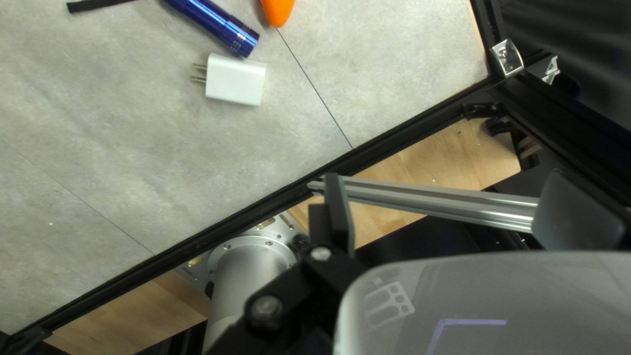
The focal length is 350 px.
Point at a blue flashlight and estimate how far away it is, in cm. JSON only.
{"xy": [240, 37], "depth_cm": 30.9}
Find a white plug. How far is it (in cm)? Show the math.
Position in the image: (235, 75)
Edges: (224, 100), (231, 58)
Apparent size = √((231 - 224)² + (100 - 58)²) = 43 px
Actual size ≈ 3.9 cm
Distance = focal length · actual size / apparent size = 350 · 3.9 / 43 = 31.7 cm
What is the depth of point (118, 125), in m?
0.368
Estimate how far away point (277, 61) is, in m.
0.343
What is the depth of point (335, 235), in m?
0.111
